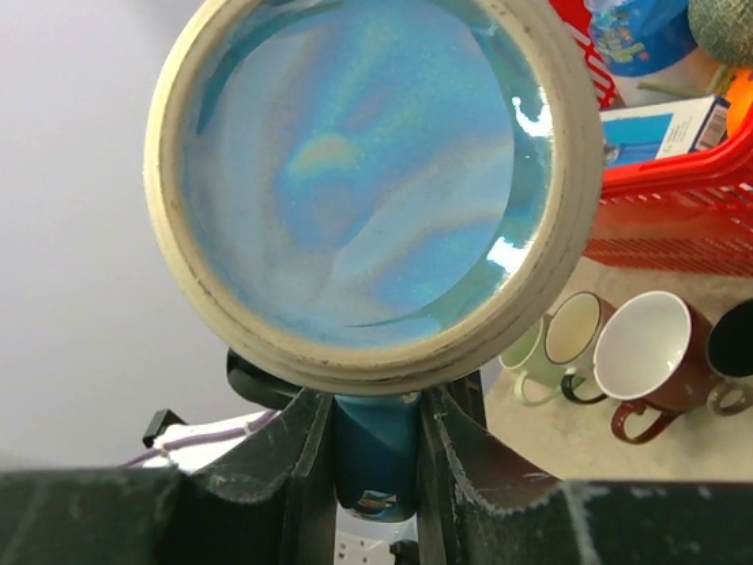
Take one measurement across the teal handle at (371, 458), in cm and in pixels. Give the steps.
Real size ≈ 1.3 cm
Edges: (335, 458), (417, 458)
Size in pixels = 417 − 335 = 82 px
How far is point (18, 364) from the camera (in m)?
0.778
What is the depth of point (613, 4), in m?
0.498
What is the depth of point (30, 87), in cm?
69.6
